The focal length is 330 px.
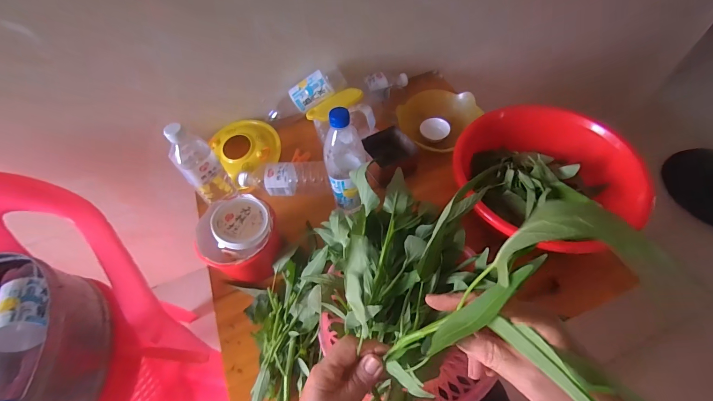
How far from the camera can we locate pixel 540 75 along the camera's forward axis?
118.6cm

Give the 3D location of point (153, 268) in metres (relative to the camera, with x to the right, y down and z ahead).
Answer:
(-0.699, 0.235, 1.123)

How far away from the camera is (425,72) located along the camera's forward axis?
0.873m

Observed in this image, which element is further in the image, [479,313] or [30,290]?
[30,290]

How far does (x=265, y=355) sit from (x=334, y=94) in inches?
20.64

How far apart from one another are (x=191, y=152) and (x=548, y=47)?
3.845 ft

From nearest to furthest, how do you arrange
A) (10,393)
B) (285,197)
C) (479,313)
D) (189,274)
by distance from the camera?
(479,313)
(10,393)
(285,197)
(189,274)

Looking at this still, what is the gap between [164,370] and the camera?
634 mm

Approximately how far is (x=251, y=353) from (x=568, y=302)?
1.728 ft

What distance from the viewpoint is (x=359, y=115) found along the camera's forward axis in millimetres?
643

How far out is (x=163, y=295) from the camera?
1.161 m

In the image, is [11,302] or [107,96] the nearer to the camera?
[11,302]

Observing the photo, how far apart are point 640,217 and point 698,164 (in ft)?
3.875

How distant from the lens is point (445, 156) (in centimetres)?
68.0

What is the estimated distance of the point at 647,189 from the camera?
1.693 feet

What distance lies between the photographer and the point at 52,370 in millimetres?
435

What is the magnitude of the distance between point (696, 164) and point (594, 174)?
113.6cm

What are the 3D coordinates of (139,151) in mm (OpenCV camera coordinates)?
(-768, -173, 1155)

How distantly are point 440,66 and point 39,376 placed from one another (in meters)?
0.969

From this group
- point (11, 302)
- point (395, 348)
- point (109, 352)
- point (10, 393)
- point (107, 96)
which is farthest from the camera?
point (107, 96)

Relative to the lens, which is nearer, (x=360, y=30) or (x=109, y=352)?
(x=109, y=352)

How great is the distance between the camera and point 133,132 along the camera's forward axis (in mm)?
1108

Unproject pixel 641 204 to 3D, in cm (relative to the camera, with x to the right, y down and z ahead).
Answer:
(45.6, 0.6, 52.2)
